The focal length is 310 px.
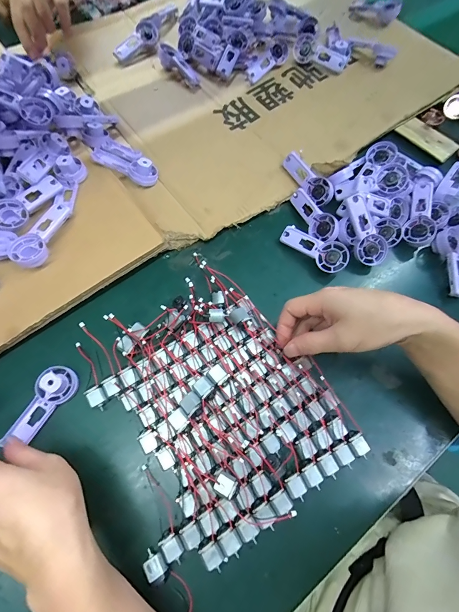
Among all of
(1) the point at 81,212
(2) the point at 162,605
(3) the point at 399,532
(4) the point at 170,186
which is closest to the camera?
(2) the point at 162,605

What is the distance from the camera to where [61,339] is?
0.374 metres

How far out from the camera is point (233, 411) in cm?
33.5

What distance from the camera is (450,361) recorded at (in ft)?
0.956

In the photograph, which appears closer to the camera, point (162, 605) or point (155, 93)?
point (162, 605)

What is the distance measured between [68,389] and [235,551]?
0.235 metres

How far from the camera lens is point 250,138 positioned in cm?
49.3

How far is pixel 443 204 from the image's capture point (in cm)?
42.9

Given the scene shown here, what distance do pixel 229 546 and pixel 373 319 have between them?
0.820 ft

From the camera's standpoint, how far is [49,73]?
0.500 metres

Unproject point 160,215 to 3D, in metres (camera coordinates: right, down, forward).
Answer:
(-0.095, -0.125, 0.428)

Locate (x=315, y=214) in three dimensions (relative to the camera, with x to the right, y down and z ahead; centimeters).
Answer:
(11.8, -12.6, 42.5)

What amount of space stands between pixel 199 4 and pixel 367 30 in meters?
0.321

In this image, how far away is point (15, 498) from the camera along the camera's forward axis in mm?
226

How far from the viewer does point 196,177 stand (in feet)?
1.533

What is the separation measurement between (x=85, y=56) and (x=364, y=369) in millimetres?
707

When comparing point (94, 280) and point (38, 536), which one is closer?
point (38, 536)

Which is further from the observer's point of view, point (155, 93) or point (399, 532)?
point (155, 93)

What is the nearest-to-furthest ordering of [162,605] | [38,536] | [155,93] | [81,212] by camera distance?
1. [38,536]
2. [162,605]
3. [81,212]
4. [155,93]

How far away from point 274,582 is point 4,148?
22.89 inches

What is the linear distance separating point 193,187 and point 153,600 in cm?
47.6

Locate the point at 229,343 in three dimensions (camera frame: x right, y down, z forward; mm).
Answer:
(0, 44, 362)

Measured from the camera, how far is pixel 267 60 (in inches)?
20.87
